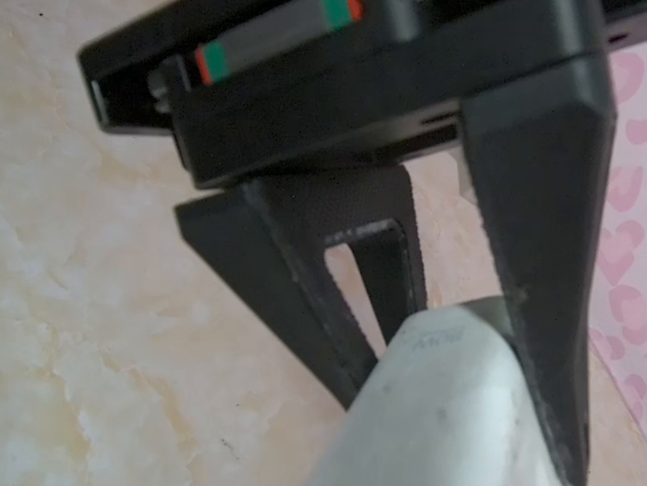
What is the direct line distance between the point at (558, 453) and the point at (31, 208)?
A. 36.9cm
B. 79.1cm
A.
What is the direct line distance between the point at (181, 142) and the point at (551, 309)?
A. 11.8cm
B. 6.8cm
B.
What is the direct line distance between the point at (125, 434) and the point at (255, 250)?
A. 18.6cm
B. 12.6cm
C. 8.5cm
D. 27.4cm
D.
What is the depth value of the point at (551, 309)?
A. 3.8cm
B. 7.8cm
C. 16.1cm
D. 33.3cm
B.
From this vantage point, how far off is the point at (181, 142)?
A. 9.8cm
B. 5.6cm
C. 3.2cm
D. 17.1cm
A.
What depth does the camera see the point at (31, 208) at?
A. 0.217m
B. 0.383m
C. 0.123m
B.
